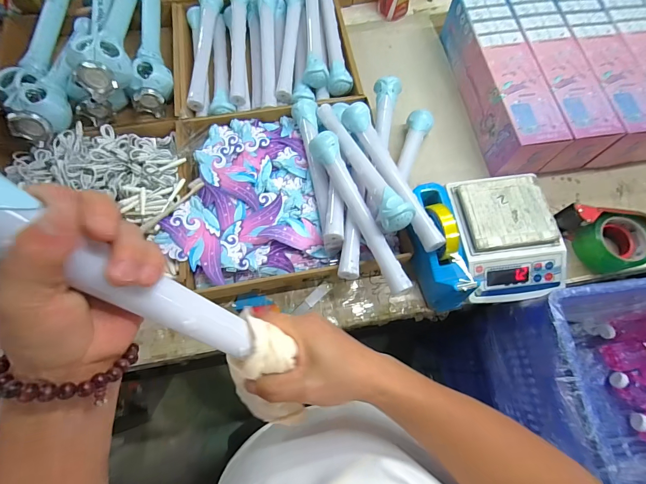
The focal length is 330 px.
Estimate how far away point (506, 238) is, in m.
0.556
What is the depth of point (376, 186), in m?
0.562
